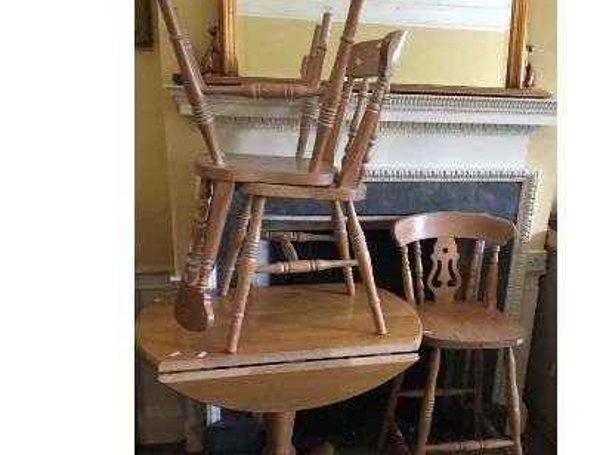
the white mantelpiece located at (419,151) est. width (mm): 1281
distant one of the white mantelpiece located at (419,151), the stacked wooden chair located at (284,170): white mantelpiece
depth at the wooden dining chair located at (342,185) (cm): 251.7
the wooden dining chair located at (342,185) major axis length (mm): 990
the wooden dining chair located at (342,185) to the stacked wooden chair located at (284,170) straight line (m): 0.167
